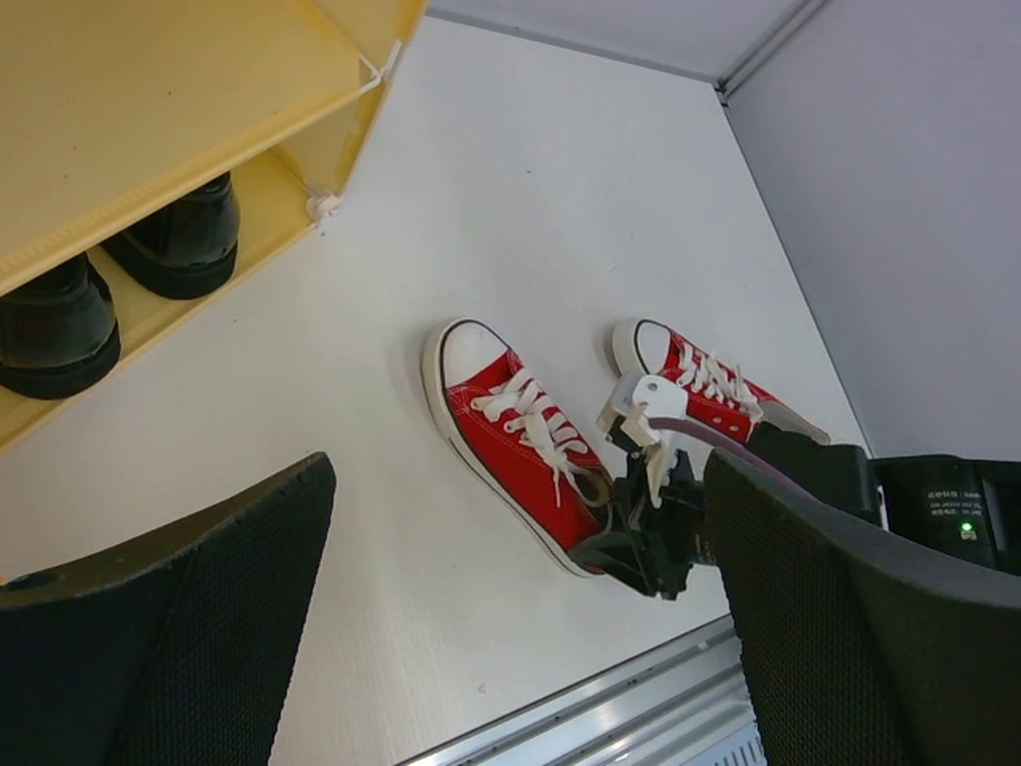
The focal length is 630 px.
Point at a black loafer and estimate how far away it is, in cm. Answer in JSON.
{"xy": [179, 251], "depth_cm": 41.1}
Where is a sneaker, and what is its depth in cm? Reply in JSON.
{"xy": [490, 407], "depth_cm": 50.4}
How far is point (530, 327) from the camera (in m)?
0.606
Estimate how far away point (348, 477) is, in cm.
47.0
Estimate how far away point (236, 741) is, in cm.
10.5
